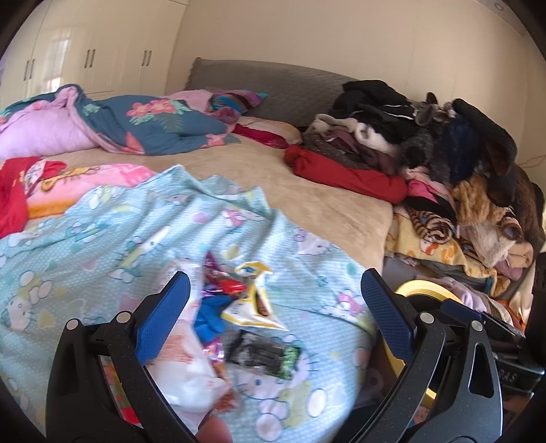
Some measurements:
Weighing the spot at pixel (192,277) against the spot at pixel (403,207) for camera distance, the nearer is the spot at pixel (192,277).
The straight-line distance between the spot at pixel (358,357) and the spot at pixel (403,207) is 81 cm.
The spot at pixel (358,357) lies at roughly 22 cm from the camera.
